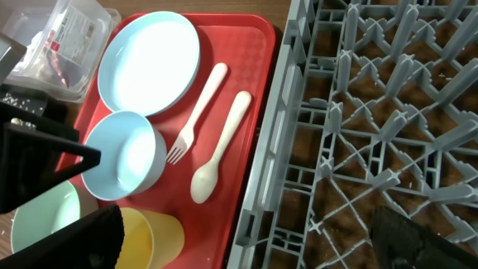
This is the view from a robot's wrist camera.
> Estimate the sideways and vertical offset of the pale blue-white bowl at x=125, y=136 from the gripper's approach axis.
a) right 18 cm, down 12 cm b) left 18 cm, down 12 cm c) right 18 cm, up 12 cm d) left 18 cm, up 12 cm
b)
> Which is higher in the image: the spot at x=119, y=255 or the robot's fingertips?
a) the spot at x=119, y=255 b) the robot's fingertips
b)
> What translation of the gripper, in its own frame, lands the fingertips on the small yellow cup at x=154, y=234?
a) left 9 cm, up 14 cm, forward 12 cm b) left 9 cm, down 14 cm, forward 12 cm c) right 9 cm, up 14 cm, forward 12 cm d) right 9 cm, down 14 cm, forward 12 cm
b)
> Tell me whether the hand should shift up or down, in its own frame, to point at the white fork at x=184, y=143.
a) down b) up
a)
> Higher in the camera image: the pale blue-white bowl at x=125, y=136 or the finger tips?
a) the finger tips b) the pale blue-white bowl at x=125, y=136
b)
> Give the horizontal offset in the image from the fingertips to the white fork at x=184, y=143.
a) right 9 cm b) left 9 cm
b)
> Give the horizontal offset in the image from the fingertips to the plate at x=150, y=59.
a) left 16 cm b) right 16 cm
a)
